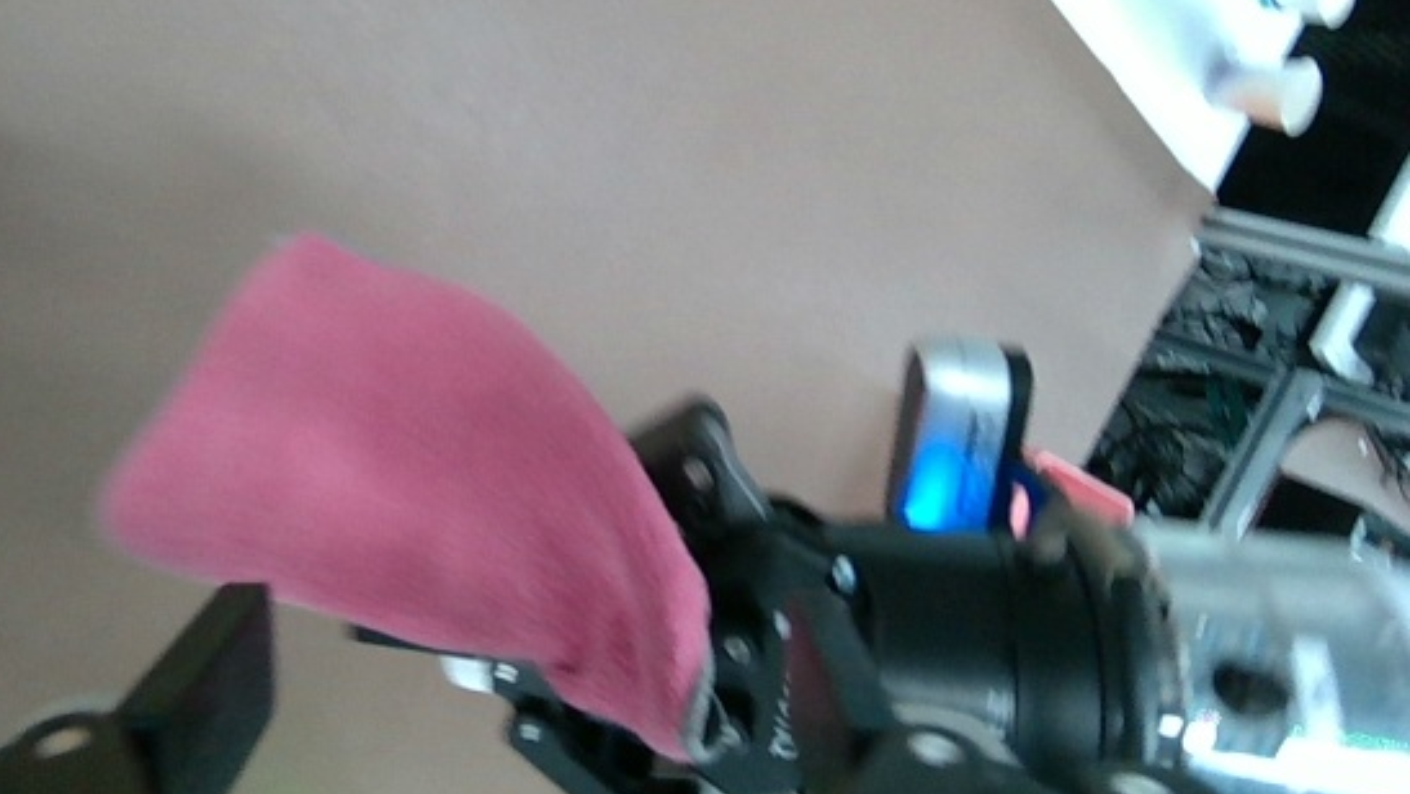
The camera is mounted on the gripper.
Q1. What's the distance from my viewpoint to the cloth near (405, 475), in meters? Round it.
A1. 0.20 m.

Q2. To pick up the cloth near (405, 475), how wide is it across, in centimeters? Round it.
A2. 7 cm.

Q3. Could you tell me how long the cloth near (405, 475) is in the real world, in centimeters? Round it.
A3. 11 cm.

